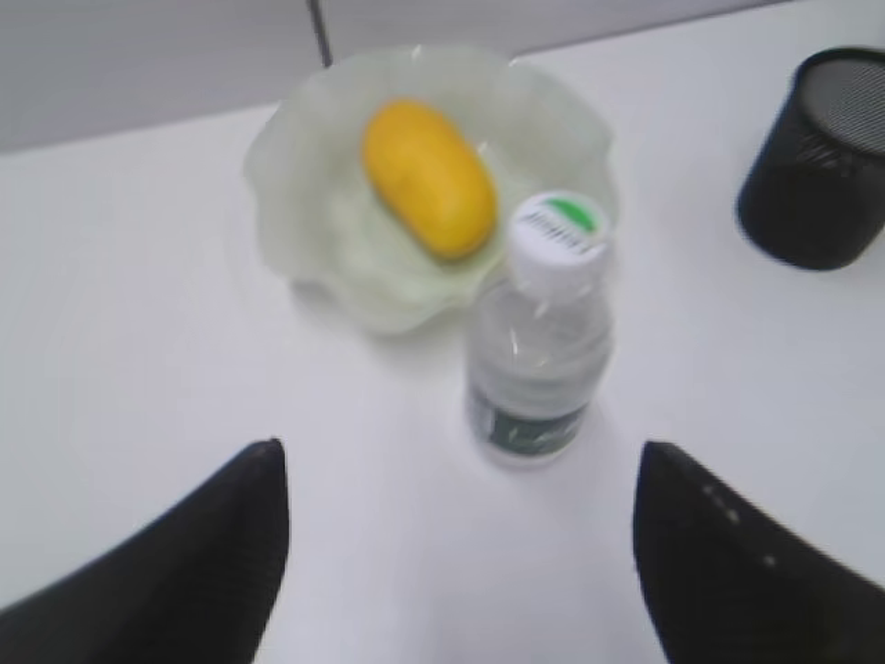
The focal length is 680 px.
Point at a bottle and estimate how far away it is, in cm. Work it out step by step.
Position in the image: (539, 347)
Edges: (469, 325), (611, 325)
Size in the image = 611 - 469 = 142 px
Physical size ≈ 5.5 cm
Distance = focal length · physical size / size in the image = 680 · 5.5 / 142 = 26.3 cm
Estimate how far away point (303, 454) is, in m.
0.355
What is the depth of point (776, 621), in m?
0.072
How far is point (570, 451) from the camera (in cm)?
35.3
